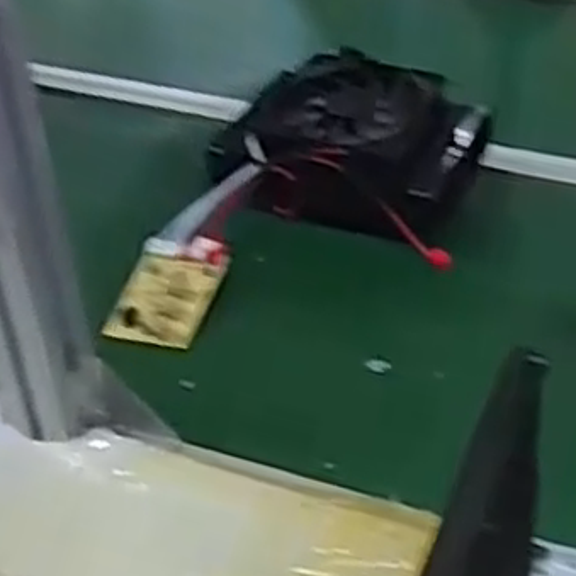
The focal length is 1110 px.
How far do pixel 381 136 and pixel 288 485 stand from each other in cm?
32.5

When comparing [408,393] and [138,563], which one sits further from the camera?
[408,393]

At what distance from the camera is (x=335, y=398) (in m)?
0.696

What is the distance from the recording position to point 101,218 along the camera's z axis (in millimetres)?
912

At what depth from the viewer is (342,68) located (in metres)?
0.904

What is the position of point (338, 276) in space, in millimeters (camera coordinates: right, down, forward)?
(36, -8, 786)

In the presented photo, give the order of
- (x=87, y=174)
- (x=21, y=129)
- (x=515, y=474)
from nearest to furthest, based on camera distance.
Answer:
(x=515, y=474) → (x=21, y=129) → (x=87, y=174)

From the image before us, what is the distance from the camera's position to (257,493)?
23.99 inches

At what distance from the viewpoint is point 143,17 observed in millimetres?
2051

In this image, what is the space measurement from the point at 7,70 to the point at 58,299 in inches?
5.10

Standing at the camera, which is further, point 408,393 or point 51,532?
point 408,393

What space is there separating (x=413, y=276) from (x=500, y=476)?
1.335ft

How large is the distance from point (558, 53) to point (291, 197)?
0.536 meters

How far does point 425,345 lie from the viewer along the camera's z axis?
73.2cm

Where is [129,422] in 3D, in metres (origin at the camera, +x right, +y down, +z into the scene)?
(-0.092, 0.079, 0.661)

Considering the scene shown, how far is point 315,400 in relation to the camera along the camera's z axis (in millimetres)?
696

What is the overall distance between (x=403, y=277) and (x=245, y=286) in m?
0.113

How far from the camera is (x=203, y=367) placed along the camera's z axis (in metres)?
0.727

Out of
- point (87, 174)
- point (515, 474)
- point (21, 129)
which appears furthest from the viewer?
point (87, 174)

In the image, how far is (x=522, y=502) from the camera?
420 mm

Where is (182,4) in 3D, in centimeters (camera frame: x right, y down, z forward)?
(-18.6, -51.1, 208.0)

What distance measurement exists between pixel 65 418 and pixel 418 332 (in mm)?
244

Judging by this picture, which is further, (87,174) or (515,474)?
(87,174)
